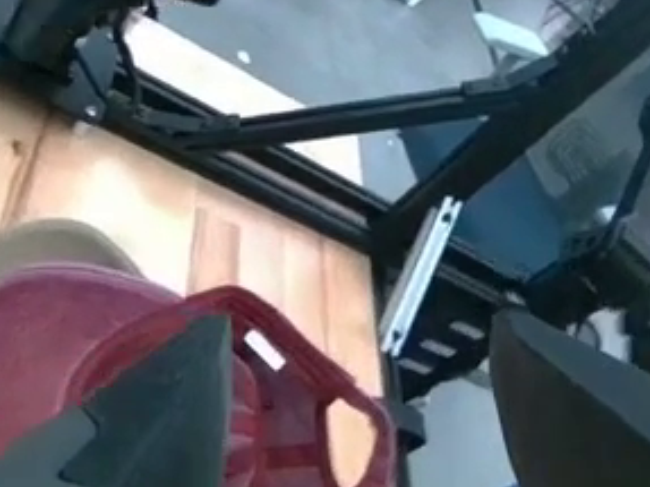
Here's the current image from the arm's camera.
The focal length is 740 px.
1. ok so the spot at pixel column 306, row 291 and the spot at pixel column 73, row 159, which one is further away from the camera in this shot
The spot at pixel column 306, row 291.
2. does the camera sit more than 0.3 meters from the spot at pixel column 32, row 130
Yes.
3. Find the distance between the spot at pixel column 132, row 132 and the camera. Use m.
0.609 meters.
4. Checking: how far is the spot at pixel column 329, row 14 from my camera right now in m?
3.040 meters.
